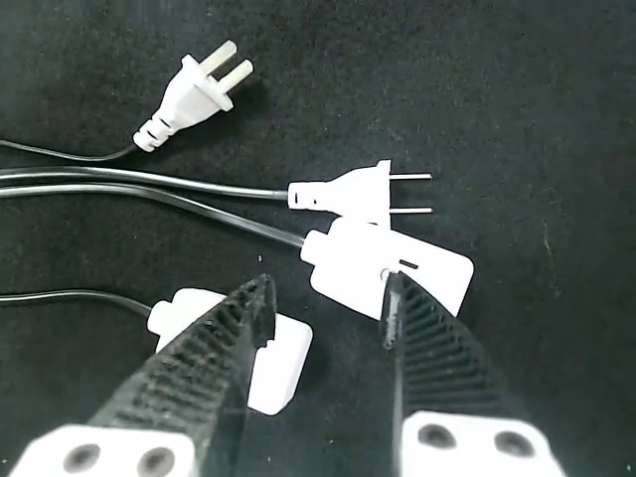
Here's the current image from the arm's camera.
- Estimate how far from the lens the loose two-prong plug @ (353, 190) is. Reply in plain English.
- Close to 16 centimetres.
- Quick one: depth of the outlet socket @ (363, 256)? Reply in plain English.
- It's roughly 15 centimetres from the lens.
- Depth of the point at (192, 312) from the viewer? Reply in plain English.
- 15 centimetres or so.
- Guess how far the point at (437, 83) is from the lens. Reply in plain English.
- Roughly 17 centimetres.
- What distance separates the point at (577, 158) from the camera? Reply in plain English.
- I'd say 17 centimetres.
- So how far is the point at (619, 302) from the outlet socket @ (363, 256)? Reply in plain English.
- ~9 centimetres
